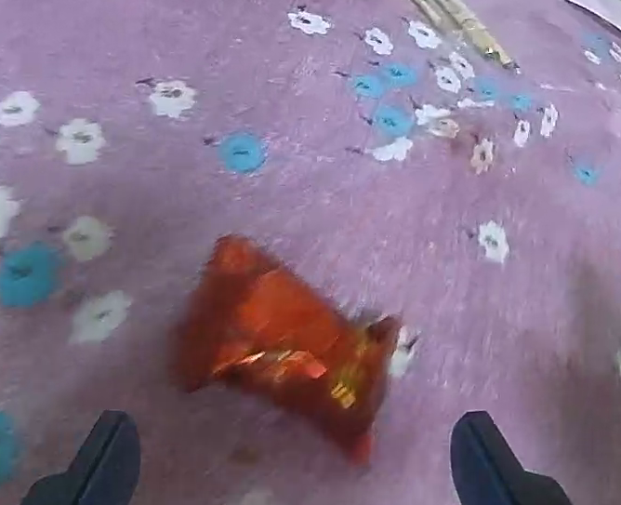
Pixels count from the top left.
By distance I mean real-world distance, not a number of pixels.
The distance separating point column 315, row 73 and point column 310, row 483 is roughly 186 millimetres.
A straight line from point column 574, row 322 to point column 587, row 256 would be 49 millimetres long.
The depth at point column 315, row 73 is 266 millimetres.
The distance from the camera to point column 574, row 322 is 252 millimetres.
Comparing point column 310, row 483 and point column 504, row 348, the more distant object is point column 504, row 348.
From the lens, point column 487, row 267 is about 244 millimetres away.
